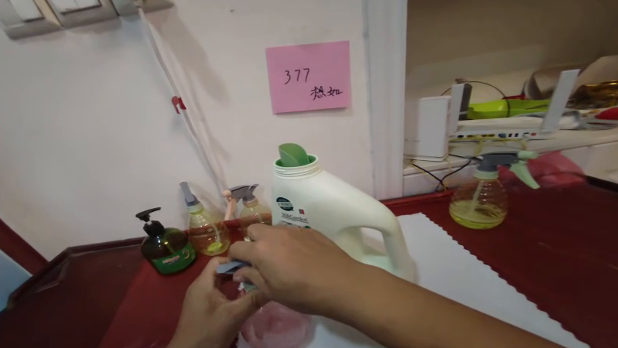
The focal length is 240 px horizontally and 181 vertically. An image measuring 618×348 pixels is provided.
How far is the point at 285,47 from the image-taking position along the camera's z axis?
38.5 centimetres

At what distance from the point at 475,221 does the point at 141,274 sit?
25.32 inches

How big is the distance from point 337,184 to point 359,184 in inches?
10.79

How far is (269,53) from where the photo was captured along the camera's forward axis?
38.3cm

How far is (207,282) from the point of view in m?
0.247

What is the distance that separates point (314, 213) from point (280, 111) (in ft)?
0.844

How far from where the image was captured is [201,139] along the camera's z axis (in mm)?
434

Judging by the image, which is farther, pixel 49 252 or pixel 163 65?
pixel 49 252

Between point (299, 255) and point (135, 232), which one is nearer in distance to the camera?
point (299, 255)

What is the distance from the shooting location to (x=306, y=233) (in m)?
0.228

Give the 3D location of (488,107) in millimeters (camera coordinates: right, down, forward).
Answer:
(523, -265, 830)

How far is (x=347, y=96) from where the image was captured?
445 millimetres

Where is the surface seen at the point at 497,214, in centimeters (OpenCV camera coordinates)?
(32.4, 9.4, 50.2)

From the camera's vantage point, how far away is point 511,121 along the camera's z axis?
2.281 feet

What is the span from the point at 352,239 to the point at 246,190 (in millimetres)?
220

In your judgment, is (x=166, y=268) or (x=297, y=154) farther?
(x=166, y=268)

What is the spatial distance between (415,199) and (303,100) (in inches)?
14.65

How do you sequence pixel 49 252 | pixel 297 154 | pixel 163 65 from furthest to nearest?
pixel 49 252
pixel 163 65
pixel 297 154

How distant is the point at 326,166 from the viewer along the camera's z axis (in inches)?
20.43

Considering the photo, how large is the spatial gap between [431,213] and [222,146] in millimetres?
451

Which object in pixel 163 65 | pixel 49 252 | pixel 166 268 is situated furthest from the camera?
pixel 49 252

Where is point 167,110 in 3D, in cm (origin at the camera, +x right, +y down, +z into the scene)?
(-25.4, -15.1, 39.4)

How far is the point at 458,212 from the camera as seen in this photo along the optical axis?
0.503 m
